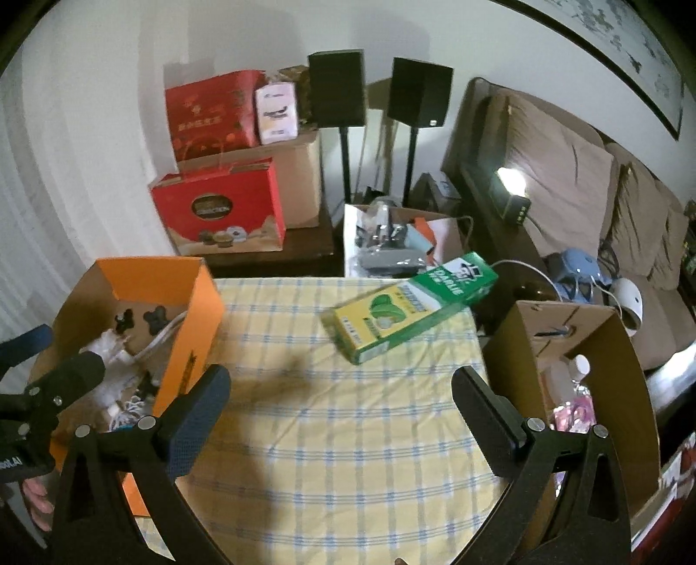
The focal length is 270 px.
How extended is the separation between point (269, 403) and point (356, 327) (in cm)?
12.7

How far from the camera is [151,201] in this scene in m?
0.452

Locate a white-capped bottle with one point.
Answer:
(574,370)

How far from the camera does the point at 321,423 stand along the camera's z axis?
0.822ft

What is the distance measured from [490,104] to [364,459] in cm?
105.1

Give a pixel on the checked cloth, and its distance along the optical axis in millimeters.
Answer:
(348, 456), 227 millimeters

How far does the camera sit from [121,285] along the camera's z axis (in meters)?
0.327

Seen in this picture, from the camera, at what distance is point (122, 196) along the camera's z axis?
0.376 meters

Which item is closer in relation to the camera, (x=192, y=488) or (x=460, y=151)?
(x=192, y=488)

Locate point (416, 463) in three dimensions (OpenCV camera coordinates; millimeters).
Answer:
(76, 176, 218)

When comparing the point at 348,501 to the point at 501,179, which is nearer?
the point at 348,501

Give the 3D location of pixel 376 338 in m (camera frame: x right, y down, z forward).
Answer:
(0.037, 0.052, 0.274)

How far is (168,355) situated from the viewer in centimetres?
29.3

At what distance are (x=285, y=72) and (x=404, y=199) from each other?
0.637 m

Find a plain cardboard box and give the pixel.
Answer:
(609, 348)

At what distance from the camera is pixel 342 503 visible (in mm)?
193

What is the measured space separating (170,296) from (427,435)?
0.379m

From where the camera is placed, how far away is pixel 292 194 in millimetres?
676

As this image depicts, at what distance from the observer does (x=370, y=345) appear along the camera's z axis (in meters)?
0.270

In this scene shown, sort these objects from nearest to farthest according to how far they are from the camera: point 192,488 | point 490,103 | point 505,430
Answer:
point 505,430
point 192,488
point 490,103
